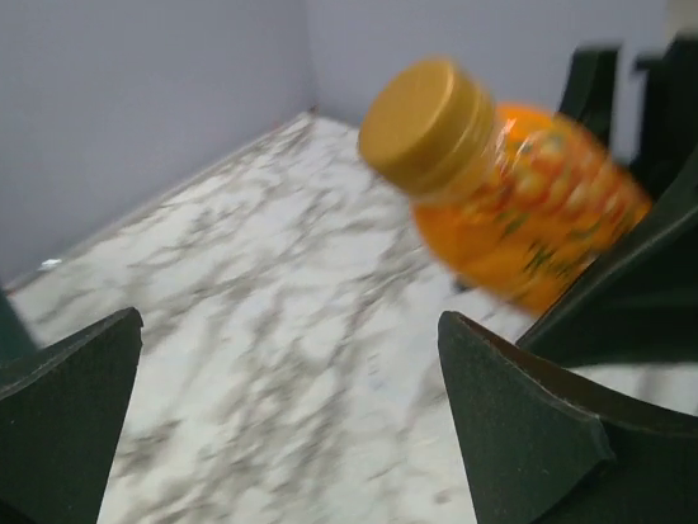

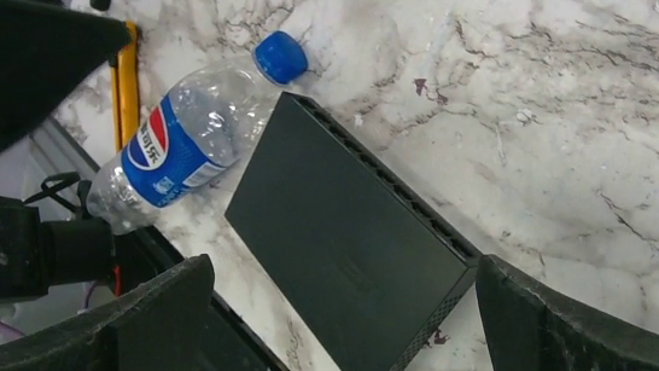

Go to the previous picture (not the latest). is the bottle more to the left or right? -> Right
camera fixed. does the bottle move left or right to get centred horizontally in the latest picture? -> Right
